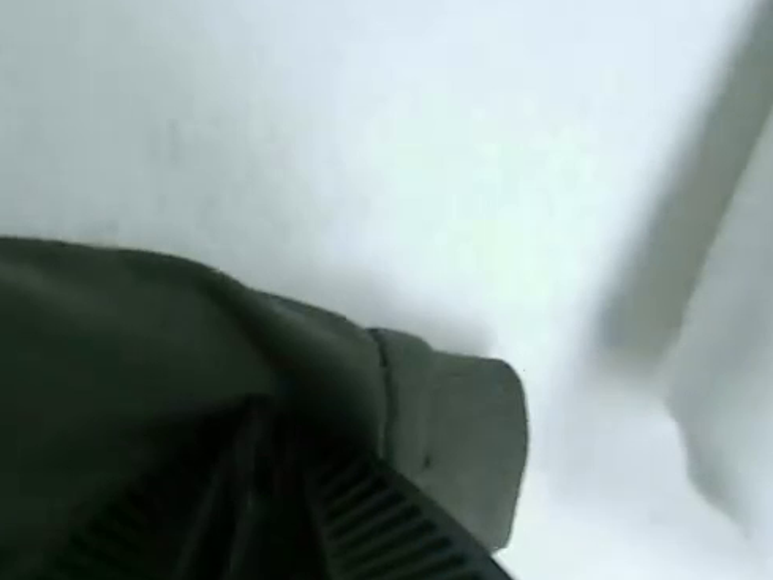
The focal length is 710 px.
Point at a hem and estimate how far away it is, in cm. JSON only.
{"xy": [446, 418], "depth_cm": 11.6}
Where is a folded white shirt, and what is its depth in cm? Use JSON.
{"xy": [754, 370], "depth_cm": 9.7}
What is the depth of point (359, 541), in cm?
9.3
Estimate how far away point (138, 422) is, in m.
0.118
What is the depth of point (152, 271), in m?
0.112
